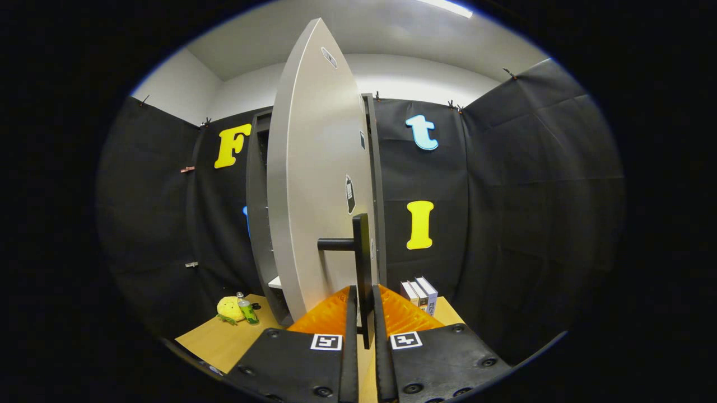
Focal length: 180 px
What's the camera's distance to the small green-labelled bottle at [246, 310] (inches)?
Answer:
20.1
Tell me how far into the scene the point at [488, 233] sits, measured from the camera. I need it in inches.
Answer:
31.0
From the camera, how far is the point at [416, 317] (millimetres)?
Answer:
83
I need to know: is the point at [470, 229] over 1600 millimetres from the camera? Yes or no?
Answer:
no
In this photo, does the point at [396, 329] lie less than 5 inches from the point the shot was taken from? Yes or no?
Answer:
yes
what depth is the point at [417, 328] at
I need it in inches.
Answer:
2.9
